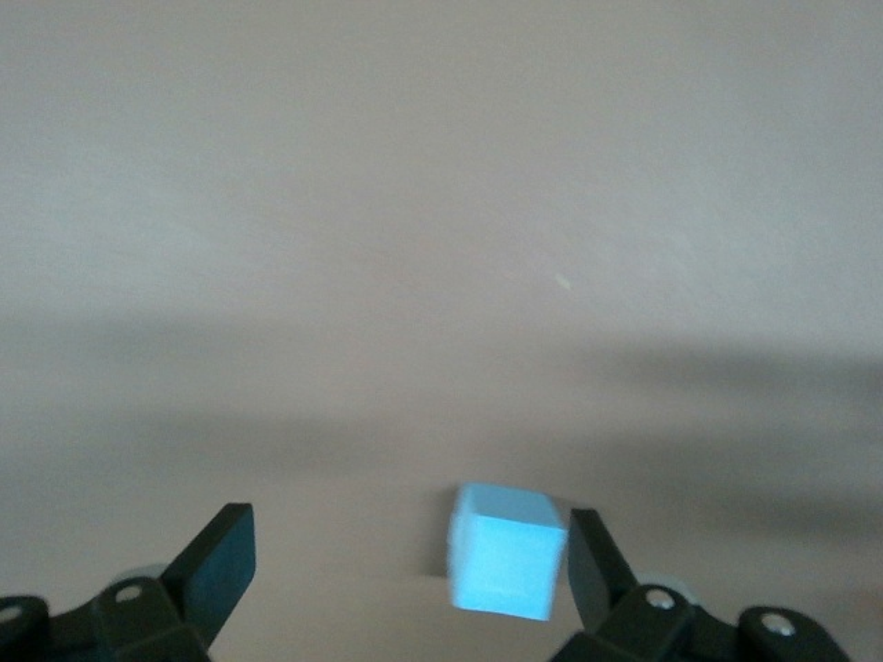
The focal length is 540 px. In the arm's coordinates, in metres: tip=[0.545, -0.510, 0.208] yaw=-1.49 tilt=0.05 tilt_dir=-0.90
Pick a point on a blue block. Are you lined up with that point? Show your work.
Blue block: pixel (507, 550)
Spot straight below the gripper: (418, 410)
Error right in the picture ≈ 0.053 m
Error up in the picture ≈ -0.080 m
Picture right, in the arm's axes = (cos(yaw), sin(yaw)) = (cos(-1.49), sin(-1.49)) = (0.081, -0.997)
Picture up, in the arm's axes = (-sin(yaw), cos(yaw)) = (0.997, 0.081)
Move = error right × picture right + error up × picture up = 0.053 × (0.081, -0.997) + (-0.080) × (0.997, 0.081) = (-0.075, -0.059) m
Goal = tip + move = (0.545, -0.510) + (-0.075, -0.059) = (0.470, -0.569) m
Distance to move = √((-0.075)² + (-0.059)²) = 0.095 m
Lined up (within 0.02 m)? 0.095 ≥ 0.02, so no
